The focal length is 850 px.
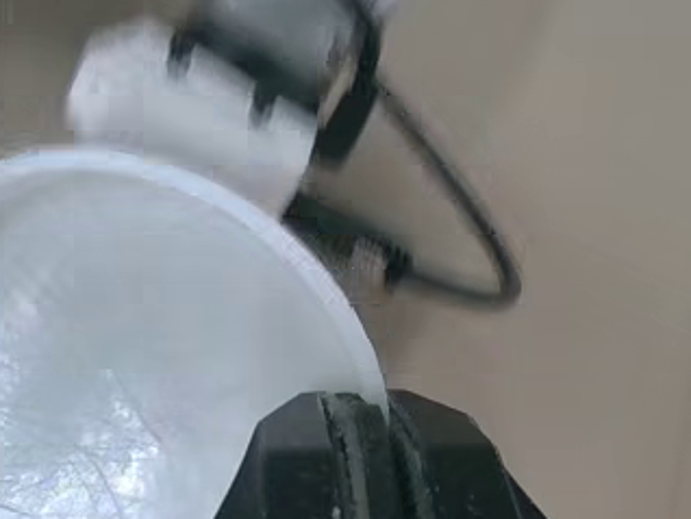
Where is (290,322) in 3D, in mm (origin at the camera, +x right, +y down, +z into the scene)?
(-7, 8, 105)

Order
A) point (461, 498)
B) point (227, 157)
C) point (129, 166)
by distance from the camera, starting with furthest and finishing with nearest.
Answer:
1. point (227, 157)
2. point (129, 166)
3. point (461, 498)

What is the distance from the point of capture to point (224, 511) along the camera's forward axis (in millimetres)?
70

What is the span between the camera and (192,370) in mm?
112

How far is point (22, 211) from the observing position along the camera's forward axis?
0.356 feet

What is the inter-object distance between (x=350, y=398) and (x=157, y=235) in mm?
38

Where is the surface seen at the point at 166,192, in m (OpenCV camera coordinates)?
(-0.023, -0.008, 0.107)

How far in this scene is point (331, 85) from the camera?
0.253m

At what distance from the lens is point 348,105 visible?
25.0cm

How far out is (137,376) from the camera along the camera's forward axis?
113 mm

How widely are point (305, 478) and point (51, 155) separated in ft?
0.186

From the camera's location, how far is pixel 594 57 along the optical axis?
388 millimetres

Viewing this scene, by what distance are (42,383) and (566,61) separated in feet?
1.037

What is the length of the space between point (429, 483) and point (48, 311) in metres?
0.065

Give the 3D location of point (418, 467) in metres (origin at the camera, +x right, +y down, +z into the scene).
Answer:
(0.006, 0.018, 0.072)

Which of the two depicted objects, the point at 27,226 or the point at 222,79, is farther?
the point at 222,79

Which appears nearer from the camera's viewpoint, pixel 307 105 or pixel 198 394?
pixel 198 394

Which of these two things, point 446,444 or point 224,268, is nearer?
point 446,444

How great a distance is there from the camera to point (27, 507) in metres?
0.113

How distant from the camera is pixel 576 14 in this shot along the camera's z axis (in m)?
0.392

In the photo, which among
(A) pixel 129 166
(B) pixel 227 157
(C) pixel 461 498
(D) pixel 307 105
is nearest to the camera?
(C) pixel 461 498

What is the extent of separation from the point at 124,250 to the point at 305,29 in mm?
141
